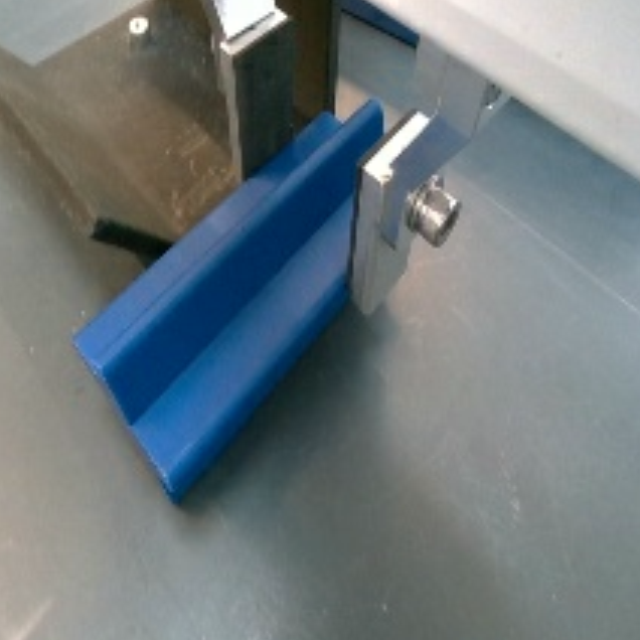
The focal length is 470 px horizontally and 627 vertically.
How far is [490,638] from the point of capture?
12.1cm

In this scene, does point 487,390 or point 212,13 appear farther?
point 487,390

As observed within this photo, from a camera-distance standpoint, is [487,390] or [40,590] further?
[487,390]

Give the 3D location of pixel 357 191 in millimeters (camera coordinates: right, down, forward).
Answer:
(9, -23, 111)

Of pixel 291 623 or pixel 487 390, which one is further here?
pixel 487 390

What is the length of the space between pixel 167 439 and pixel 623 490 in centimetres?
12.8

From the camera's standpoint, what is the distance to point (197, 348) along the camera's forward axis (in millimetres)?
124

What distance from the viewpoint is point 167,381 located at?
11.9cm

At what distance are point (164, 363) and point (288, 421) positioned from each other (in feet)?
0.14

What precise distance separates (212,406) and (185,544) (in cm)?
3.3

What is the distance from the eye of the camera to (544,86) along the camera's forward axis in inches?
2.55

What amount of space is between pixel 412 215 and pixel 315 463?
2.40 inches

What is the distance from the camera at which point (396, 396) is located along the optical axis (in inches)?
5.90

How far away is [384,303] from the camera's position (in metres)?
0.17

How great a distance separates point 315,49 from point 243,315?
9.1 centimetres

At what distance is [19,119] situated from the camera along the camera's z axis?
144 millimetres

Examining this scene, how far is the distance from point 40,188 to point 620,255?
8.89 inches

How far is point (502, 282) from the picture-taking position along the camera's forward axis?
172mm

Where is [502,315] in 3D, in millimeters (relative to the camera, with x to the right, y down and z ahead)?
(63, -1, 165)

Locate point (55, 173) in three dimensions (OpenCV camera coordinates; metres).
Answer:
(-0.079, -0.033, 0.135)

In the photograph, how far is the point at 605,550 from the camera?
132 millimetres
